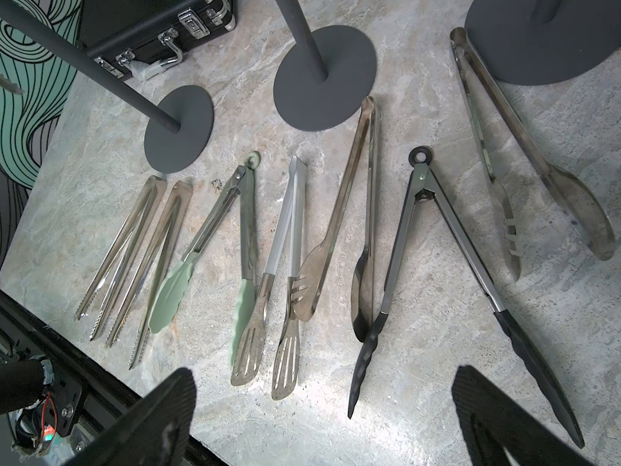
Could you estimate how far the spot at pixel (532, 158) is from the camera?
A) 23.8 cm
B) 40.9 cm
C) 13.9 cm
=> A) 23.8 cm
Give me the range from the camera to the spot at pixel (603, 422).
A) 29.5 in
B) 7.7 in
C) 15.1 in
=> B) 7.7 in
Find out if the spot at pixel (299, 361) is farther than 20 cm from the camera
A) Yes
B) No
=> A) Yes
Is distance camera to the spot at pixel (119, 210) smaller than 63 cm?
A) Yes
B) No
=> A) Yes
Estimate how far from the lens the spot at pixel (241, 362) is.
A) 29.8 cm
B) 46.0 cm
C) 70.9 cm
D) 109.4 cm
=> A) 29.8 cm
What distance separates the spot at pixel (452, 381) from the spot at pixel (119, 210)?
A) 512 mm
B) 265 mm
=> A) 512 mm
